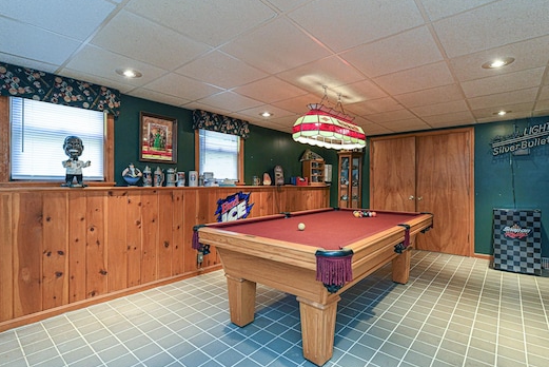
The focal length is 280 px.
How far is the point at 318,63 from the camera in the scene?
102 inches

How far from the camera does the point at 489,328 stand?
251 centimetres

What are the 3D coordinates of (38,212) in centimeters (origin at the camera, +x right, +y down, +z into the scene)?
(-229, 28, 275)

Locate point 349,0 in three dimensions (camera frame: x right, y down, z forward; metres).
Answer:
(0.46, -1.11, 1.69)

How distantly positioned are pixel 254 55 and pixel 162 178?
7.43 ft

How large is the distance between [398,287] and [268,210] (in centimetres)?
245

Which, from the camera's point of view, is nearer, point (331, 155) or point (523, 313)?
point (523, 313)

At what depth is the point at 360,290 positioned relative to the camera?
3471mm

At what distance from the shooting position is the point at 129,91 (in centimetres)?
351

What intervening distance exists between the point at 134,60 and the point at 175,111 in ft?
5.13

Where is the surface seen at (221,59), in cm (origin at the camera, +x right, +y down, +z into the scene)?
(-48, -114, 257)

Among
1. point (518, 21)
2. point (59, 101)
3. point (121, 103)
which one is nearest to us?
point (518, 21)

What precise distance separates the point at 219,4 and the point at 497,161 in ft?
17.5

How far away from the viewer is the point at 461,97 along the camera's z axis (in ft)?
11.6

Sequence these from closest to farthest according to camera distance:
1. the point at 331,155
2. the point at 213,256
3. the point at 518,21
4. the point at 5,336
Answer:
the point at 518,21 → the point at 5,336 → the point at 213,256 → the point at 331,155

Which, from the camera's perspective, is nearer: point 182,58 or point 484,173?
point 182,58

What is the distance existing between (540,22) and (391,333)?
2613 mm

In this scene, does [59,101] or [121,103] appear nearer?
[59,101]

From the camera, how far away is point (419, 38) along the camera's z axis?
212cm

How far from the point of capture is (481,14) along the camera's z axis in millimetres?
1800

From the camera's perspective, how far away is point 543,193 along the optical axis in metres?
4.43

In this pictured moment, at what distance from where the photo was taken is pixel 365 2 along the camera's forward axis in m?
1.71

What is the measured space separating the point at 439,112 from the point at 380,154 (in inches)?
77.8
